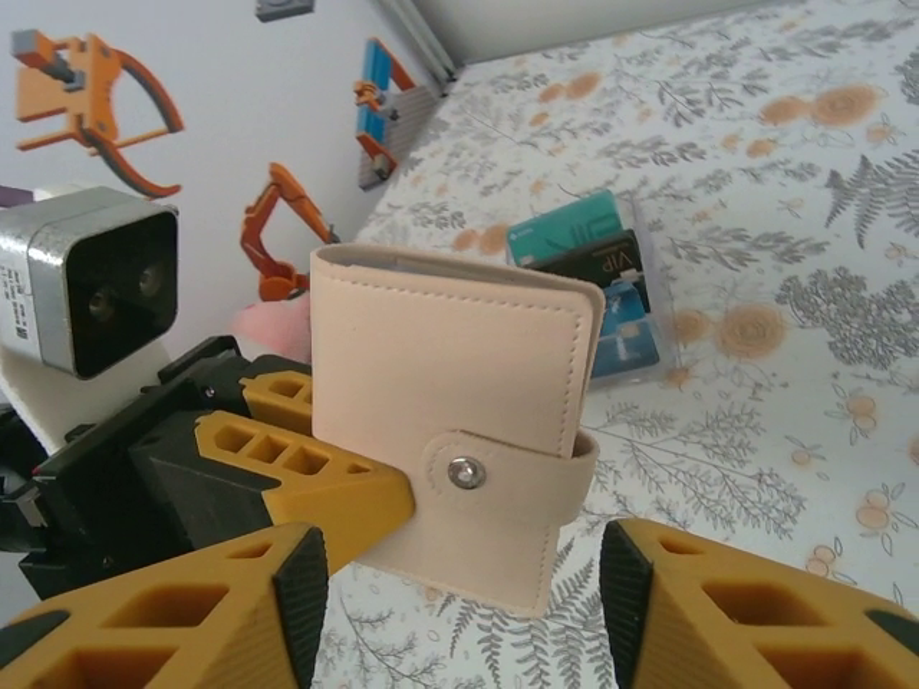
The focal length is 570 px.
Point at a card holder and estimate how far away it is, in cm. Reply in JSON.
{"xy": [453, 388], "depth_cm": 14.3}
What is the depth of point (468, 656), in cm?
36.3
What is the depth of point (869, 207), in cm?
36.1
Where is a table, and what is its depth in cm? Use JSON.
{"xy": [804, 431], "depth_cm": 31.8}
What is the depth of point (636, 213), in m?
0.470
